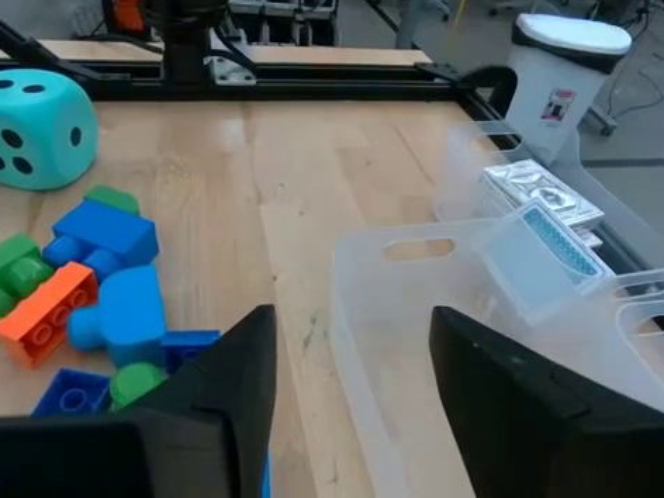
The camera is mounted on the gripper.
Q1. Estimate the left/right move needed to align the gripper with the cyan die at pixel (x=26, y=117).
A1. left: 246 mm

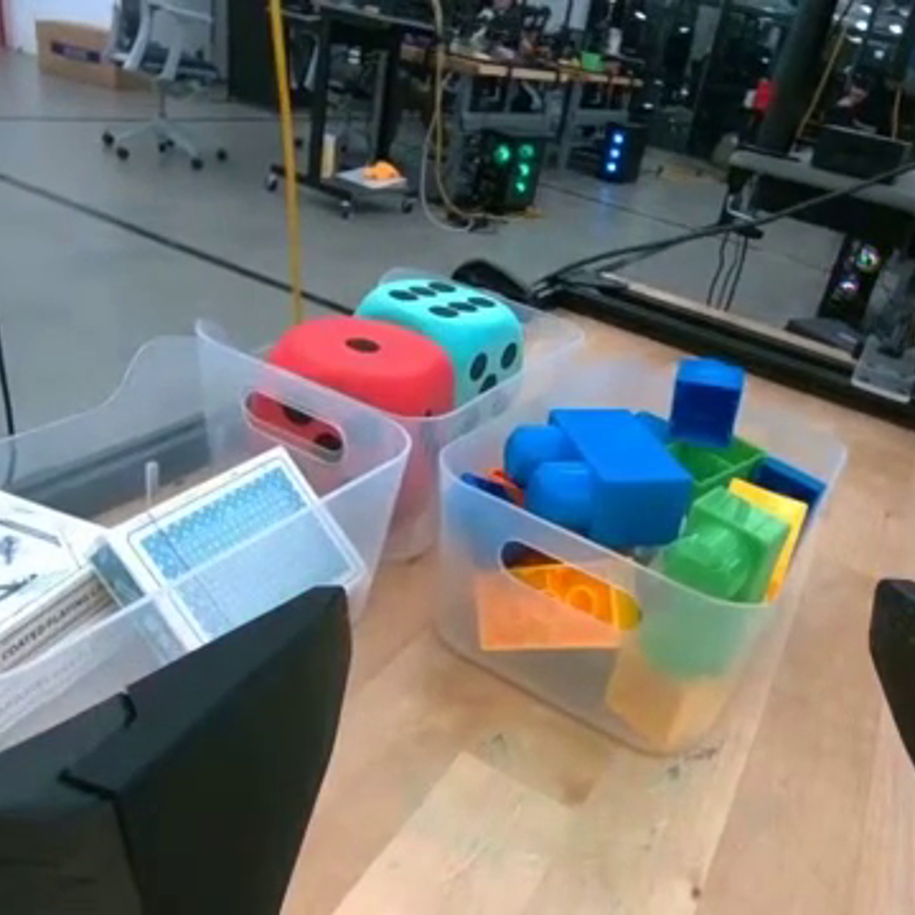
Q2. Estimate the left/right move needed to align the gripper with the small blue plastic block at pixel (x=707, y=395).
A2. right: 68 mm

